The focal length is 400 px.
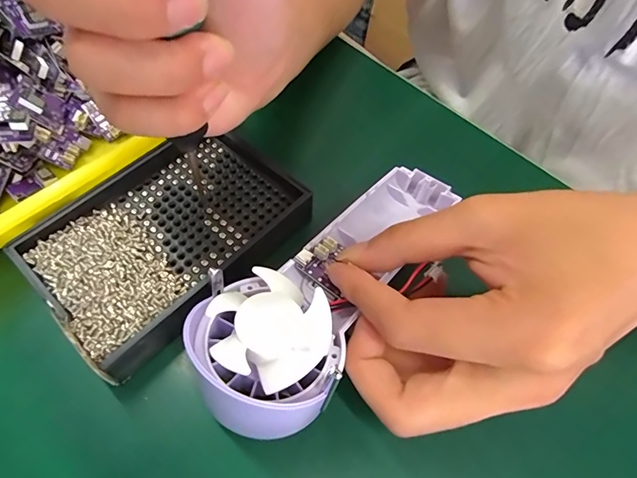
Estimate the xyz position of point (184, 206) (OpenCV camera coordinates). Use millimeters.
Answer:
(-77, -18, 221)

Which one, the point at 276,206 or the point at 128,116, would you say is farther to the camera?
the point at 276,206

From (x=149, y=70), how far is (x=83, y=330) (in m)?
0.118

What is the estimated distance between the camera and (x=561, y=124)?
26.6 cm

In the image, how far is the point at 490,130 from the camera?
0.321 metres

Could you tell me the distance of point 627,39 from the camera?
21.5 cm

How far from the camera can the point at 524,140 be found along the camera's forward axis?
0.957 feet

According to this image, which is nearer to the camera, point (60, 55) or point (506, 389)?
point (506, 389)

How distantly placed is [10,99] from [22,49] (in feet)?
0.188

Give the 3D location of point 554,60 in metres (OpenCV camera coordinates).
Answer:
(0.130, -0.099, 0.246)

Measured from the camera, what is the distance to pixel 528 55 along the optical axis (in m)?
0.261

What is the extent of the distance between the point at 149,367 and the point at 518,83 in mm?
278

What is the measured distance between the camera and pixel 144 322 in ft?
0.584

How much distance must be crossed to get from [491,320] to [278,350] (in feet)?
0.238

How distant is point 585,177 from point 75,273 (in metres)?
0.312

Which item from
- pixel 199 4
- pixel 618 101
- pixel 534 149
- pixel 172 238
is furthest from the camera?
pixel 534 149

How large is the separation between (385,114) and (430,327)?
26.4cm

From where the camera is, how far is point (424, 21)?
33.4cm

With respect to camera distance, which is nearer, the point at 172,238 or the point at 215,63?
the point at 215,63

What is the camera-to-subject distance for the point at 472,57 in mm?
310

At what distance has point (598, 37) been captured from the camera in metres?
0.222

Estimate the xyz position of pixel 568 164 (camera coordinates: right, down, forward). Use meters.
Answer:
(0.162, -0.047, 0.284)

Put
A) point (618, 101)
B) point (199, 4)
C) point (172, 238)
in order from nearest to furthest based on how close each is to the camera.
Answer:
point (199, 4), point (172, 238), point (618, 101)
